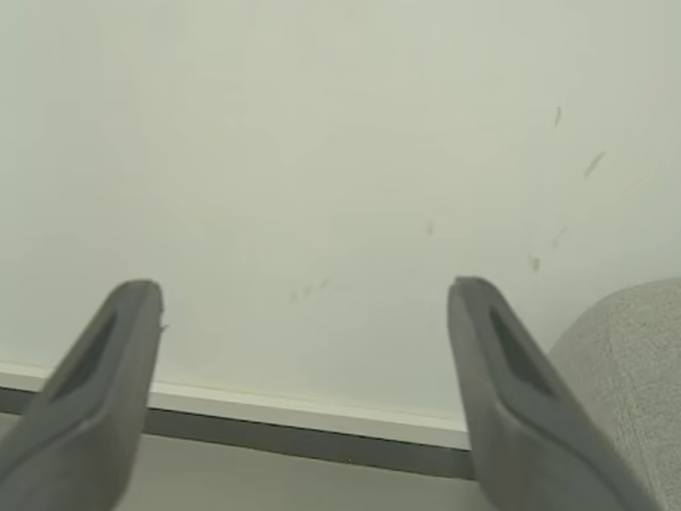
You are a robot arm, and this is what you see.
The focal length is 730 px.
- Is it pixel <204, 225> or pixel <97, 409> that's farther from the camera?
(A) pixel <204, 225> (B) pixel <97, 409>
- A
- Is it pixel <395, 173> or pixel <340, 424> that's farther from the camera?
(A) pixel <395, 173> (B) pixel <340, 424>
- B
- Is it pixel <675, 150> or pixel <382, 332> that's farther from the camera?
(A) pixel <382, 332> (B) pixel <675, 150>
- A
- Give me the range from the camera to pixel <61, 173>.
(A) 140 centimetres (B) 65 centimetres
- B
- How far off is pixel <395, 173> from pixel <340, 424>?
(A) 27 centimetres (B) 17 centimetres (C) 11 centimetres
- A
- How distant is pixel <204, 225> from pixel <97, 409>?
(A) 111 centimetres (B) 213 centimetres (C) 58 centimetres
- C
